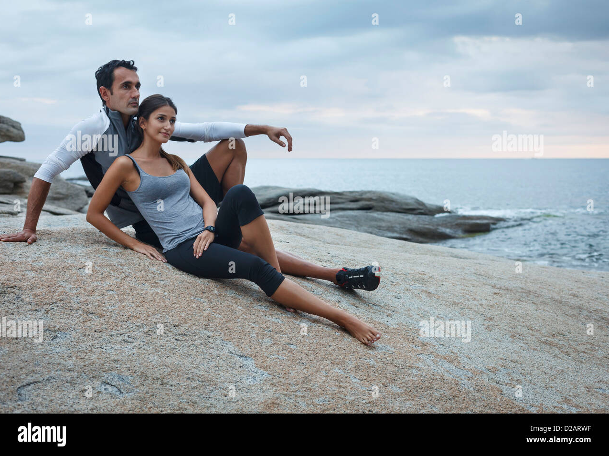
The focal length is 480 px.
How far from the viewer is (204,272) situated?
4070mm

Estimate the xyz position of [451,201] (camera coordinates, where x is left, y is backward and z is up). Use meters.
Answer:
(-13.44, -44.32, 2.47)

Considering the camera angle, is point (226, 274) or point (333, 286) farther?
point (333, 286)

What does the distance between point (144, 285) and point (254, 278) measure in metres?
0.85

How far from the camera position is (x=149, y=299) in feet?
11.8

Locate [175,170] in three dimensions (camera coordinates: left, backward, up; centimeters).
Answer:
(116, -435, 52)

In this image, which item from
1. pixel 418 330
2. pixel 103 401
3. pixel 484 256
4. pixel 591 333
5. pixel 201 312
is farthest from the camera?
pixel 484 256

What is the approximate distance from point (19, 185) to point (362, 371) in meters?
12.6

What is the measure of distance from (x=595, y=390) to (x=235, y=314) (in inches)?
116

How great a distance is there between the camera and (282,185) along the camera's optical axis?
67.4 meters

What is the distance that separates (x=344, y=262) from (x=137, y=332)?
316 centimetres

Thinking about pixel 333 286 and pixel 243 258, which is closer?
pixel 243 258

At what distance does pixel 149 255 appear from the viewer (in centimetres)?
420

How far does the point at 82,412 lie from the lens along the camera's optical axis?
8.58 ft

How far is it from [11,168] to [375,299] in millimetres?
12557

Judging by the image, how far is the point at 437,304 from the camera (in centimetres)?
504

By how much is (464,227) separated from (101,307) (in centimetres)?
1788

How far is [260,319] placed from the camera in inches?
147

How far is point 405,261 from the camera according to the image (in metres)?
6.81

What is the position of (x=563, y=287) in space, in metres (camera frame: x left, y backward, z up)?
(-3.56, -6.65, -0.83)

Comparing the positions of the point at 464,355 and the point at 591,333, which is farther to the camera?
the point at 591,333

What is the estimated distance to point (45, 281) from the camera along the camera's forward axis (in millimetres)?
3618

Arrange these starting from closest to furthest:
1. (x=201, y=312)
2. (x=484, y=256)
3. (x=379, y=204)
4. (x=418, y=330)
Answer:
(x=201, y=312)
(x=418, y=330)
(x=484, y=256)
(x=379, y=204)
